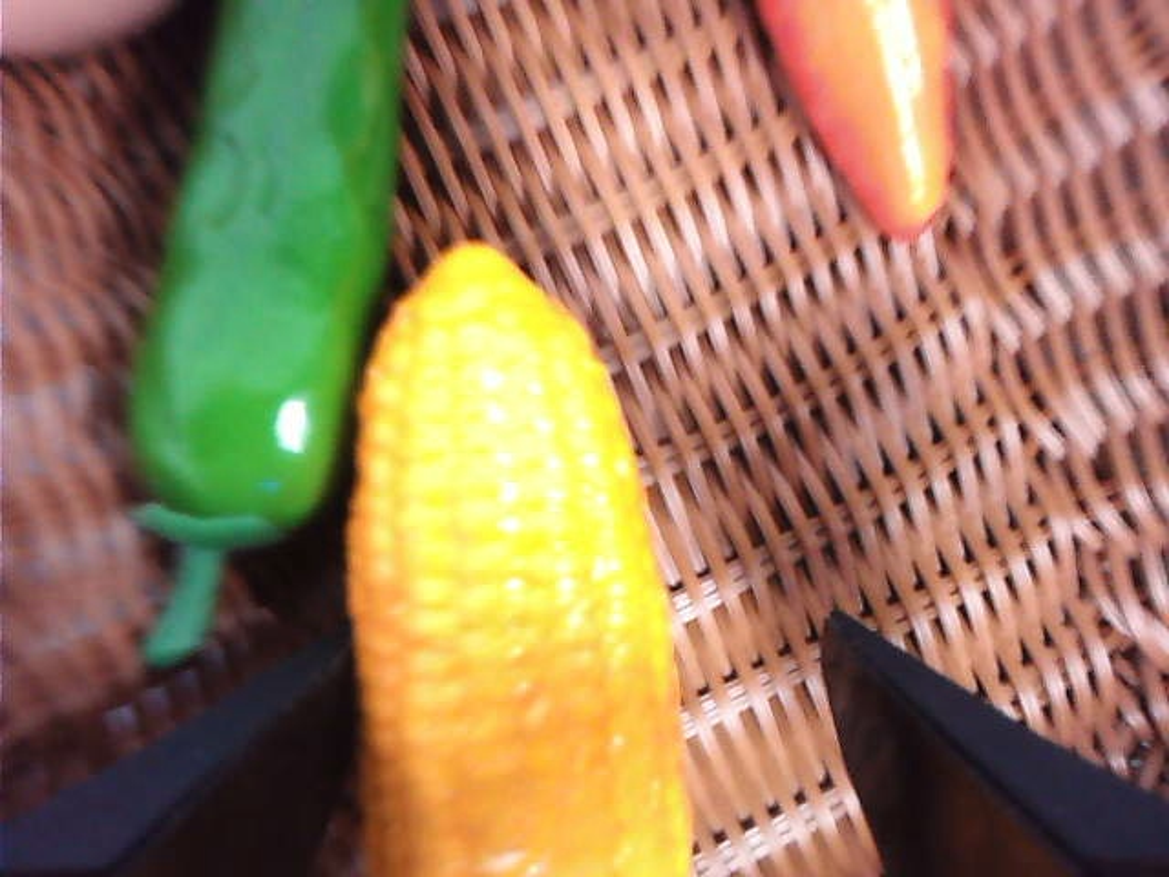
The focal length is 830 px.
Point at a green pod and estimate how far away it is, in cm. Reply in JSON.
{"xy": [276, 311], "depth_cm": 11.8}
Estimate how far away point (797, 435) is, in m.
0.153
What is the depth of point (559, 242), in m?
0.151
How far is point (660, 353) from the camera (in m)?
0.152
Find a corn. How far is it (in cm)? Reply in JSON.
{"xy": [512, 587], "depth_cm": 10.4}
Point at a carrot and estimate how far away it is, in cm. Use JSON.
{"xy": [874, 101], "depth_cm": 13.9}
